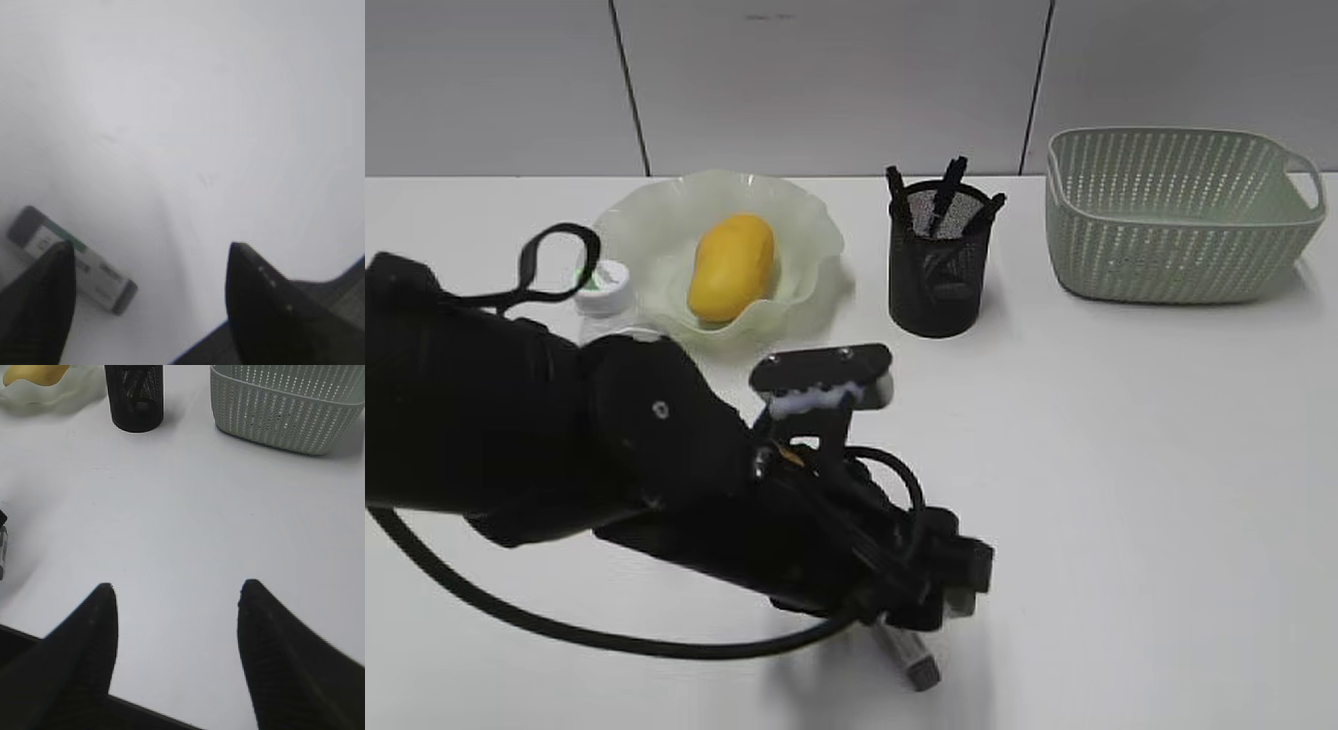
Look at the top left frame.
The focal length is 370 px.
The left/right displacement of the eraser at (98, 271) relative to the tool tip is 2 cm left.
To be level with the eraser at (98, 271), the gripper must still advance 3 cm.
